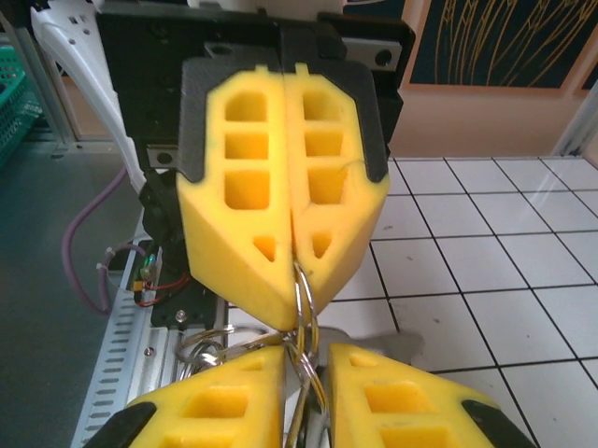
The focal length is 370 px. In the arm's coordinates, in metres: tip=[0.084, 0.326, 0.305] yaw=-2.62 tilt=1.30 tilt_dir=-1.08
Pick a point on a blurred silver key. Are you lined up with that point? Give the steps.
Blurred silver key: pixel (396, 343)
Going straight down, the gripper lands at: (306, 363)
Error right in the image: about 0.133 m
Error up in the image: about 0.179 m
Image right, in the arm's axes = (cos(yaw), sin(yaw)) = (cos(-2.62), sin(-2.62)) = (-0.867, -0.498)
Image up, in the arm's axes = (-sin(yaw), cos(yaw)) = (0.498, -0.867)
Move = error right * image right + error up * image up = 0.133 * (-0.867, -0.498) + 0.179 * (0.498, -0.867) = (-0.026, -0.221) m
Target = tip + move = (0.084, 0.326) + (-0.026, -0.221) = (0.058, 0.105) m
Length of the move = sqrt((-0.026)^2 + (-0.221)^2) = 0.223 m
Lined up (within 0.02 m)? 0.223 >= 0.02, so no
